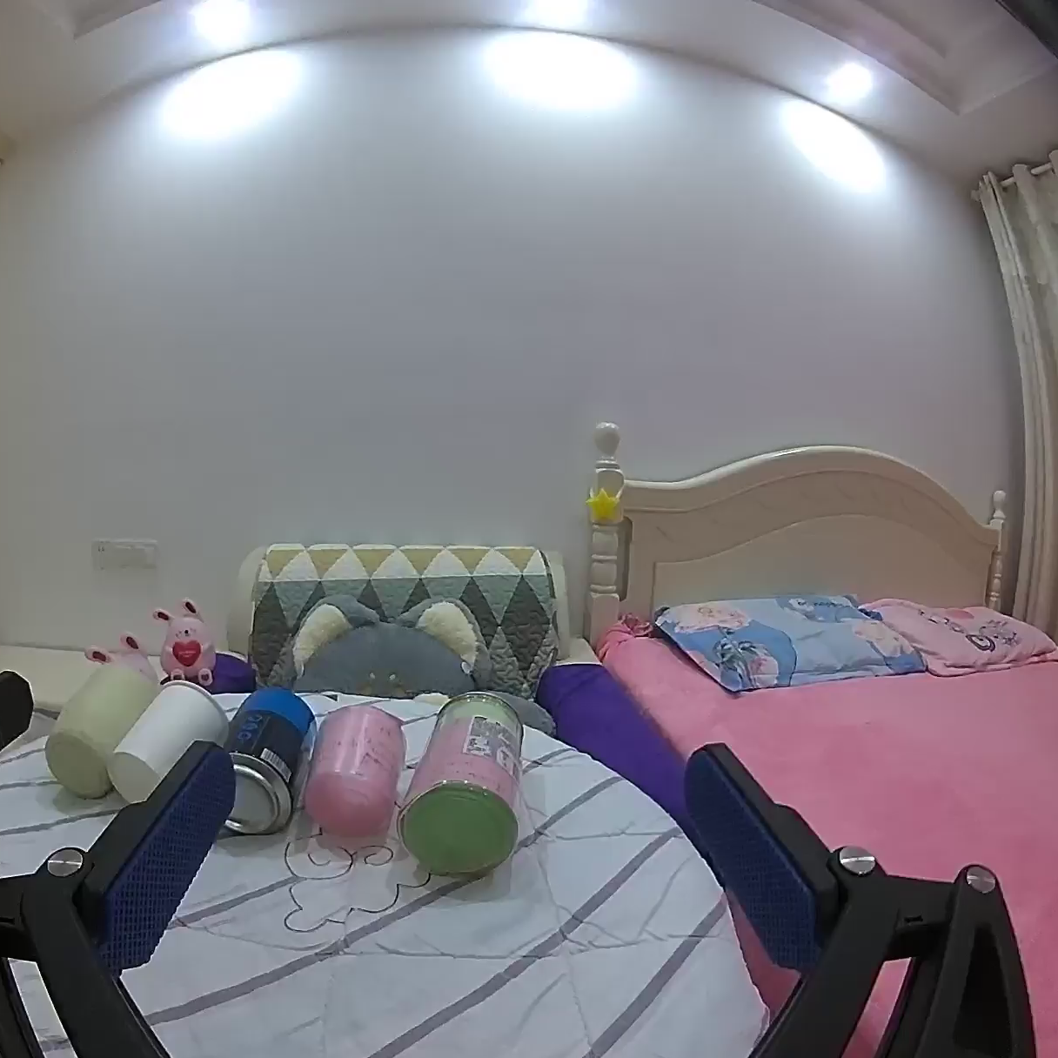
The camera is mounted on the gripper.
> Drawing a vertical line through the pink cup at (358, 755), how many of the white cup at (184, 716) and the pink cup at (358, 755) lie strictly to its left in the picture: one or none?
one
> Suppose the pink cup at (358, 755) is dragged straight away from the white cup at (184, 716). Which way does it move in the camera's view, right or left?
right
